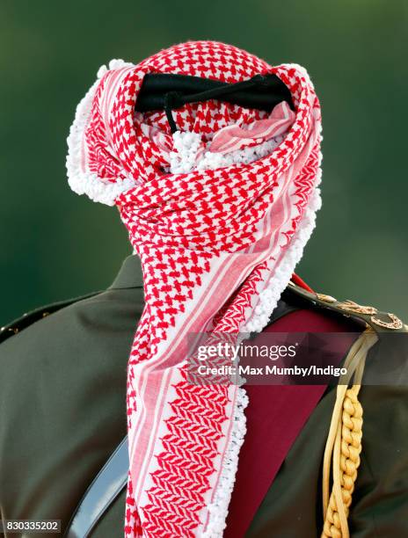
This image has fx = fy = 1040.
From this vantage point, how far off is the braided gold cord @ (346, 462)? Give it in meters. 1.099 metres
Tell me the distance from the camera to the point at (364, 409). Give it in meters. 1.121 metres
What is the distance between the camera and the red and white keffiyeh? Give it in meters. 1.126 metres
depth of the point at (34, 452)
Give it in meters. 1.188 metres
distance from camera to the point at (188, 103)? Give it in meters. 1.141 metres
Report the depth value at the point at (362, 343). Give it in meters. 1.159 metres
